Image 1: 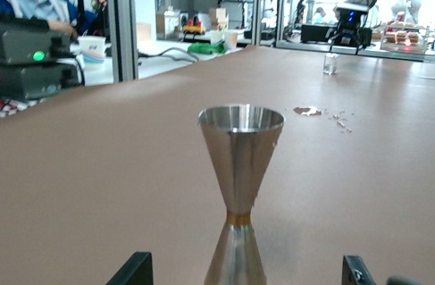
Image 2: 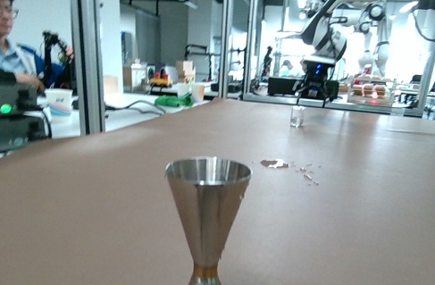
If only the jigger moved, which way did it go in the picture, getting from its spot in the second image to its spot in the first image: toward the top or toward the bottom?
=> toward the top
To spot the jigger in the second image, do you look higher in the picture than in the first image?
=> no
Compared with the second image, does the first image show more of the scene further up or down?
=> down
